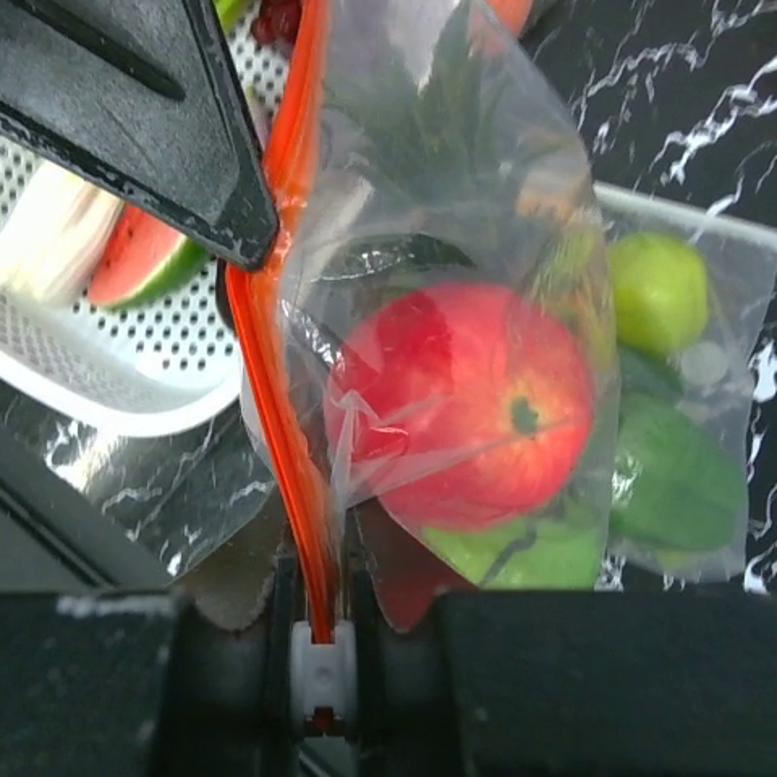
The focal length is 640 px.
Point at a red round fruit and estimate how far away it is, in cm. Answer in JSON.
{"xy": [470, 395], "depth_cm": 16.3}
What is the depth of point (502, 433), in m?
0.17
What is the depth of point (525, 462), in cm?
16.9
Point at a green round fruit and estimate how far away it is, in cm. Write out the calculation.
Pixel: (659, 293)
Endpoints: (659, 233), (659, 356)
Span in pixels = 356 - 233 = 123 px
Real span: about 7.3 cm
Depth = focal length * real span / span in pixels = 640 * 7.3 / 123 = 38.0 cm
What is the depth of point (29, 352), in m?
0.37
